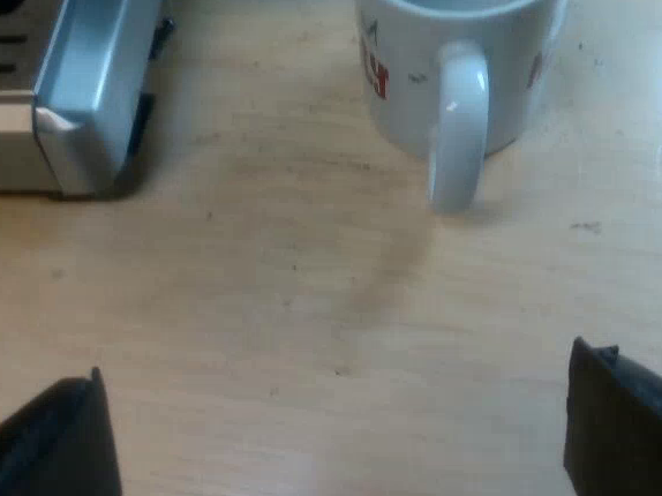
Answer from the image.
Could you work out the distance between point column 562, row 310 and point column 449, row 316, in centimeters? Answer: 4.6 centimeters
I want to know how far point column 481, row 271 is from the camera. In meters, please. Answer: 0.302 meters
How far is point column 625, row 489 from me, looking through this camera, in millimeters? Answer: 93 millimeters
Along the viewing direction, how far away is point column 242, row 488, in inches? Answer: 10.7 inches
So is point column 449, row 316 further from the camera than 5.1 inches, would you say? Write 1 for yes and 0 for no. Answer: 1
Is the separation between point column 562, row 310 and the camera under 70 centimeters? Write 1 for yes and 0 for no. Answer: 1
